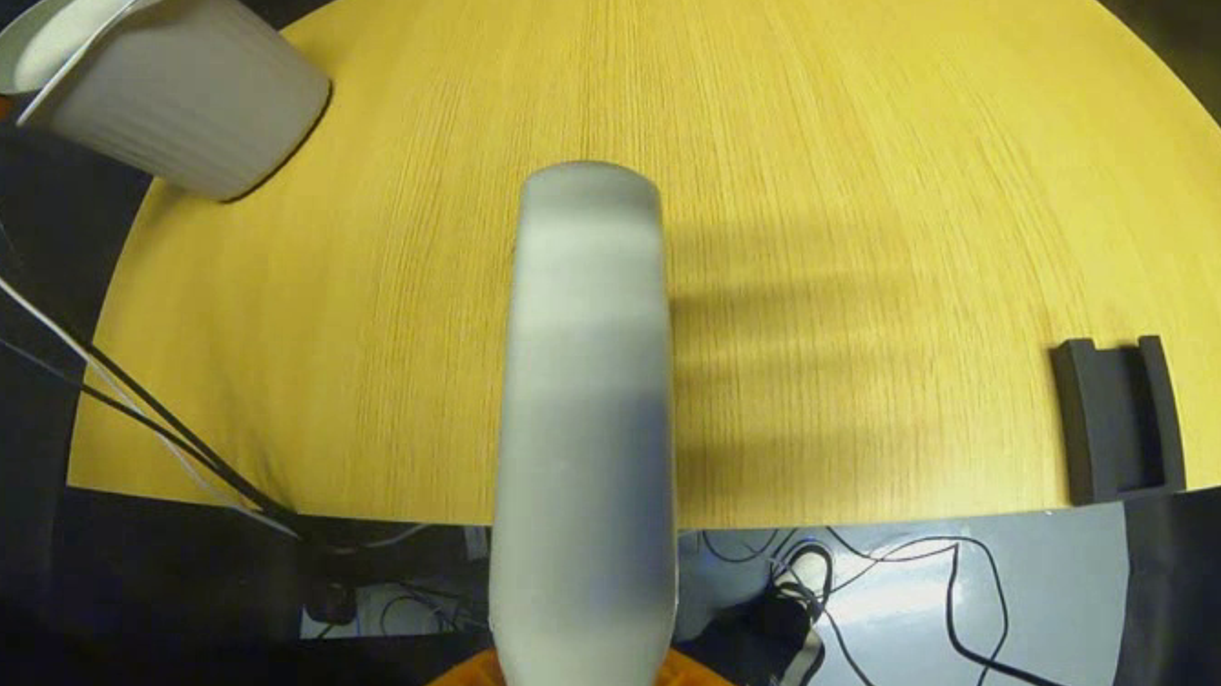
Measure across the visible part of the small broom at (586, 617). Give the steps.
Physical size ≈ 3.2 cm
Edges: (488, 614), (674, 620)
Size in pixels = √((674 − 488)² + (620 − 614)²) = 186 px
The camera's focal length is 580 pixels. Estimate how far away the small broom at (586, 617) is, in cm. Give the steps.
Depth = focal length × physical size ÷ size in pixels = 580 × 3.2 ÷ 186 = 10.0 cm
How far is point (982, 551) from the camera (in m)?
0.831
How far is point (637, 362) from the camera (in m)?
0.103
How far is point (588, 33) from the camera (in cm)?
32.0
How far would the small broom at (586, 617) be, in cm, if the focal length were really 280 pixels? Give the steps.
Depth = focal length × physical size ÷ size in pixels = 280 × 3.2 ÷ 186 = 4.8 cm
